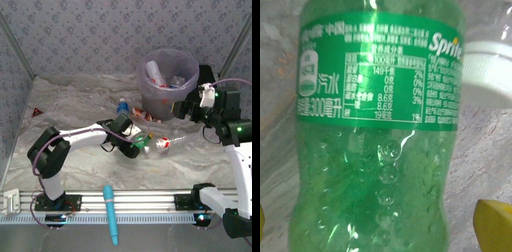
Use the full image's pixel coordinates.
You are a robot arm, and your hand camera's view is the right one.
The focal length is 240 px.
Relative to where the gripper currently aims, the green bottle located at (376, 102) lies 0.2 cm to the right and 5.0 cm up.
